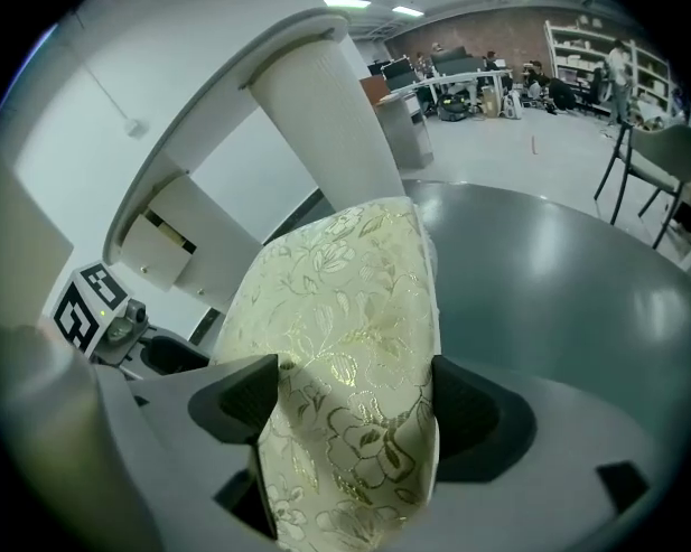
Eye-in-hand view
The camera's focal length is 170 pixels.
Tell me how far into the scene the point at (455,168) sits, measured from the camera. Answer in feet. Roughly is fine. -> 4
Figure out whether the point at (442,132) or the point at (467,146) is nearer the camera. -> point at (467,146)
How far is the point at (442,132) from the point at (459,161)? Answer in feet. Roughly is fine. -> 4
Work out how far the point at (459,161) is from the camera's viewpoint. Answer in feet. Roughly is fine. -> 4
